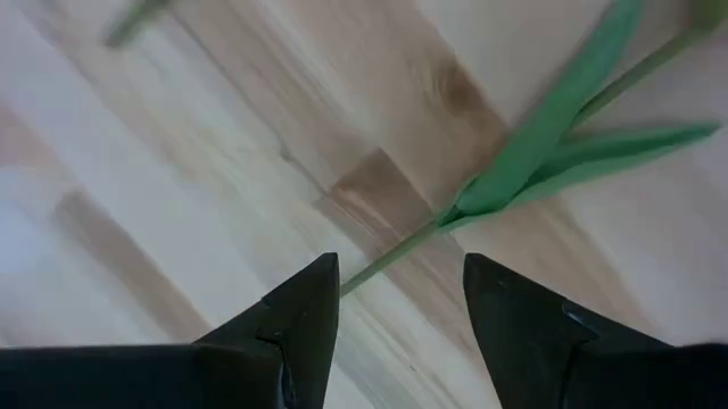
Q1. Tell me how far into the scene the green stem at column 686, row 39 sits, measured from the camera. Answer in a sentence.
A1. I'd estimate 120 mm.

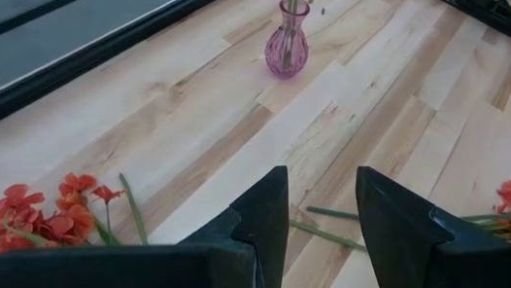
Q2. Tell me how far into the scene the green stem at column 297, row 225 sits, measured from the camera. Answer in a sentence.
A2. I'd estimate 348 mm.

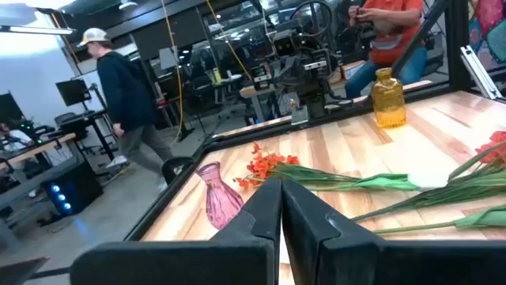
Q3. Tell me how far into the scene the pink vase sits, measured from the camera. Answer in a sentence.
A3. I'd estimate 384 mm.

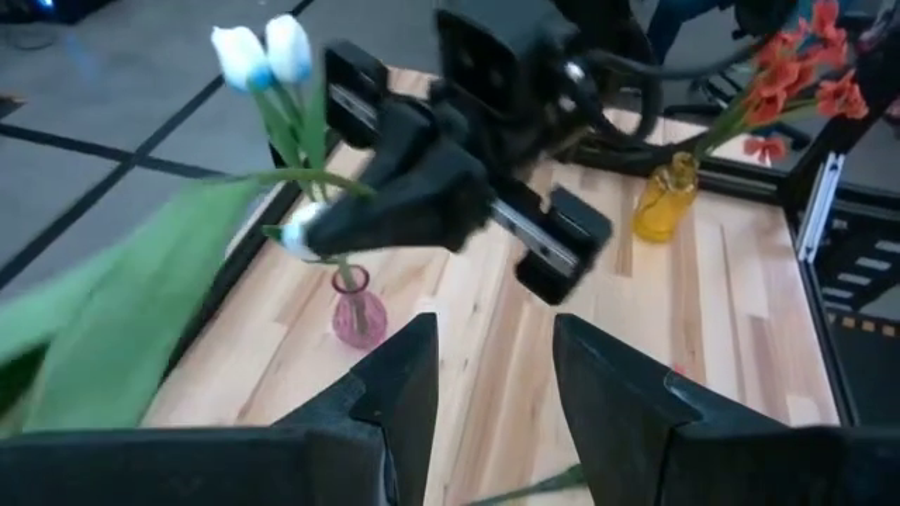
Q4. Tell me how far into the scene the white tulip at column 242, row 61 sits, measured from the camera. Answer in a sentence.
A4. I'd estimate 319 mm.

